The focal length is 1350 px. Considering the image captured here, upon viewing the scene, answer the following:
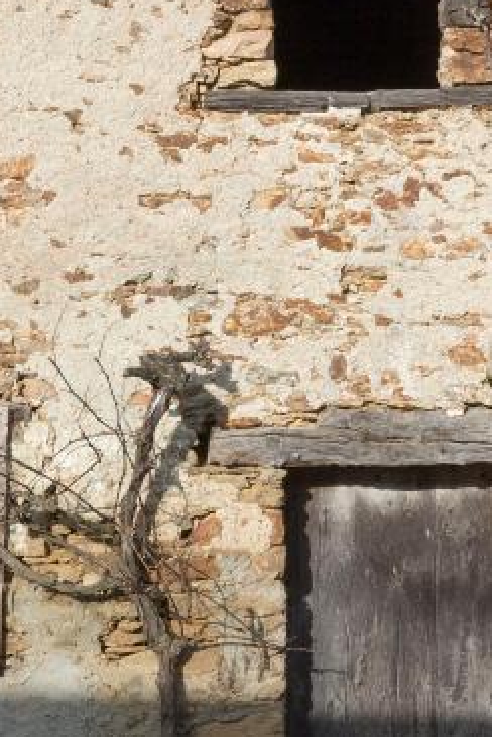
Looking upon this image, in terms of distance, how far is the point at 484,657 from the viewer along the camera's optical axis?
597cm

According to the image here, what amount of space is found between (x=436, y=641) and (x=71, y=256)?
2329 millimetres

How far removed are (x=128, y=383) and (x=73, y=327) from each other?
0.33 metres

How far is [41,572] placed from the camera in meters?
5.67

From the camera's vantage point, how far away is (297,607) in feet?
19.3

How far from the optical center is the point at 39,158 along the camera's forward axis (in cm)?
578

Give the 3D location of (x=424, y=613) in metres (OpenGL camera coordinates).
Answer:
(0.79, -1.09, -5.96)

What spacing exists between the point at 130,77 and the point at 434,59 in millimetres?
3055

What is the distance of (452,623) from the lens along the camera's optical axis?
597cm

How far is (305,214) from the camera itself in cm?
580

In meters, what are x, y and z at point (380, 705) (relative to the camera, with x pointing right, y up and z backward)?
(0.60, -1.51, -5.96)

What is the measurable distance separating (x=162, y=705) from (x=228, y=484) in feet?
3.20

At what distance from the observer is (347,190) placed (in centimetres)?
582

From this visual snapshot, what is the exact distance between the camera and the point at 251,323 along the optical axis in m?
5.76

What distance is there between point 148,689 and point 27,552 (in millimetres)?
780

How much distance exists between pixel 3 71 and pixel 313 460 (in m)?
2.11

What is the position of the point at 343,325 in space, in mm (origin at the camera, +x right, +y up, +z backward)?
(414, 182, -5769)

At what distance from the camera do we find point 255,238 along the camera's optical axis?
5787 millimetres
